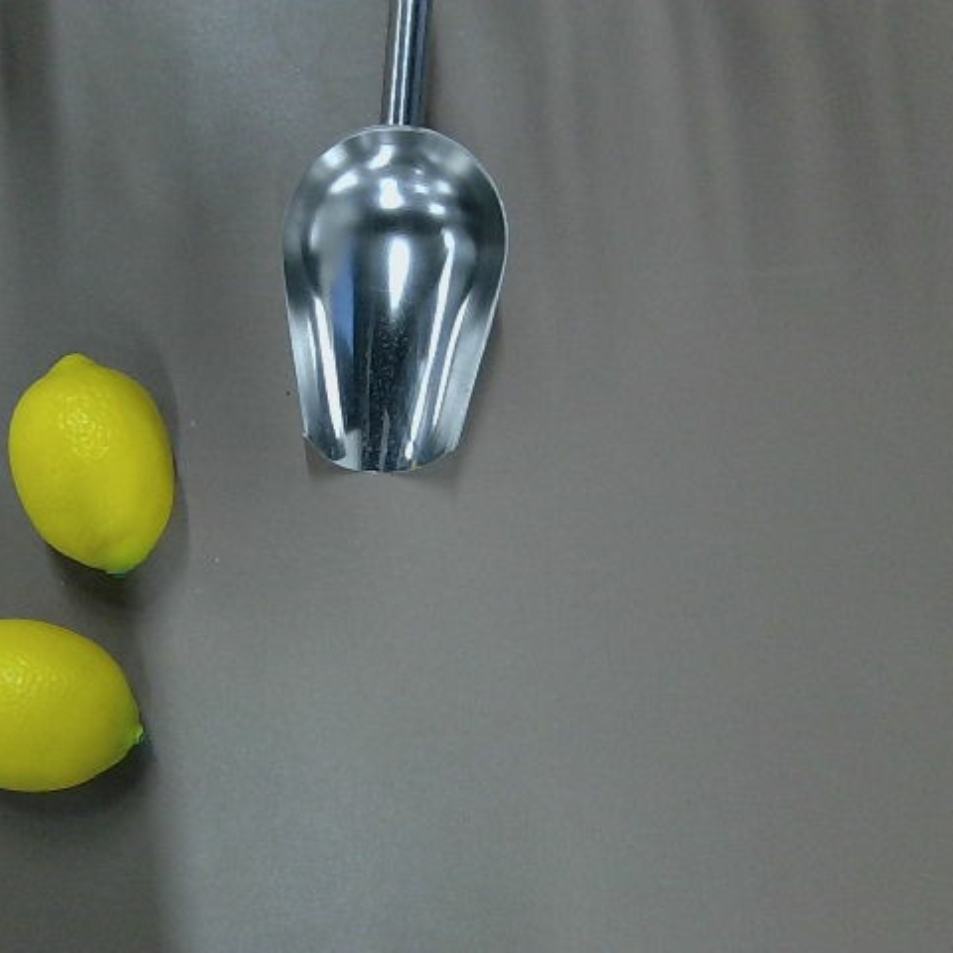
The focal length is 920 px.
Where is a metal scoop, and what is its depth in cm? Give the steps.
Pixel: (394, 217)
Edge pixels: (284, 235), (505, 235)
Span in pixels = 505 - 284 = 221 px
Actual span: about 9.5 cm
Distance = focal length * actual span / span in pixels = 920 * 9.5 / 221 = 39.5 cm
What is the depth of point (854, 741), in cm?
43.1
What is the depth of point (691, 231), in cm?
43.4
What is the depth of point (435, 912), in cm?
42.1
